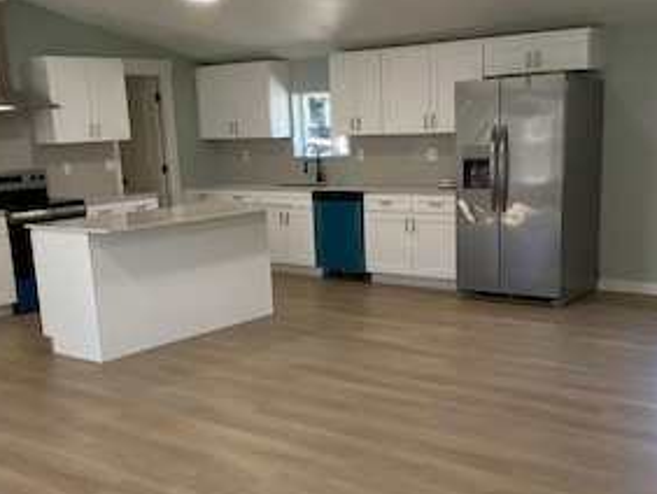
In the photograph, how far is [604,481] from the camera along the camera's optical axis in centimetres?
333

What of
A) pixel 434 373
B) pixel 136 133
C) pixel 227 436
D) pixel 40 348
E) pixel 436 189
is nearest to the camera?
pixel 227 436

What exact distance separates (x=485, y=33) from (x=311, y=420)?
169 inches

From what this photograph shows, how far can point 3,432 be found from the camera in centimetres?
420

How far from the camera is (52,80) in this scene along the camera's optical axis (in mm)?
7589

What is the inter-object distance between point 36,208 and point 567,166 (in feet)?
14.7

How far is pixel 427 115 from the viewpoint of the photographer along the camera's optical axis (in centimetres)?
766

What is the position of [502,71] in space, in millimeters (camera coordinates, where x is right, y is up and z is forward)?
(1479, 1471, 7075)

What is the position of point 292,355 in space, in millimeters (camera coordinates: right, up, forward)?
(-241, -742, 5472)

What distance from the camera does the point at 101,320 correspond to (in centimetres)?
536

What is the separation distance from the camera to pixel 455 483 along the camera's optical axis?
11.1 ft

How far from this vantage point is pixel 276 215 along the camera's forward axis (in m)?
8.62

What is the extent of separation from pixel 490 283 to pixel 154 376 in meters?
3.11

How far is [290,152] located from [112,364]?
4300mm

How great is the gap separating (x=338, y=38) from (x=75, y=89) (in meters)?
2.49

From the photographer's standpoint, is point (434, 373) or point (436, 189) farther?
point (436, 189)

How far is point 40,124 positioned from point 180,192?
6.18 feet

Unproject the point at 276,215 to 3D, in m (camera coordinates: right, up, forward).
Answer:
(-0.54, 0.31, 8.62)

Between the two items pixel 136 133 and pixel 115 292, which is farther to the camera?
pixel 136 133

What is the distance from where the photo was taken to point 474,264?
6996 millimetres

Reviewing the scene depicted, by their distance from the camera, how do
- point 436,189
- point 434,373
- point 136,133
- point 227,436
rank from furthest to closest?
point 136,133
point 436,189
point 434,373
point 227,436

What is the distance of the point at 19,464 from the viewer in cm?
376

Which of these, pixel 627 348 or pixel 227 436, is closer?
pixel 227 436
